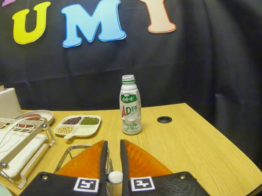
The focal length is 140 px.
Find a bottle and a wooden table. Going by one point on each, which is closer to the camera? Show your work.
Bottle: at (130, 104), depth ≈ 38.1 cm
Wooden table: at (193, 149), depth ≈ 27.5 cm
Comparison: 27.5 < 38.1
Closer to the camera: wooden table
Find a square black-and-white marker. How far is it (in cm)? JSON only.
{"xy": [86, 184], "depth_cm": 6.0}
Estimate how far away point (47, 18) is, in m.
0.669
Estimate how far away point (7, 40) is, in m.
0.682
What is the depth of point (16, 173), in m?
0.197
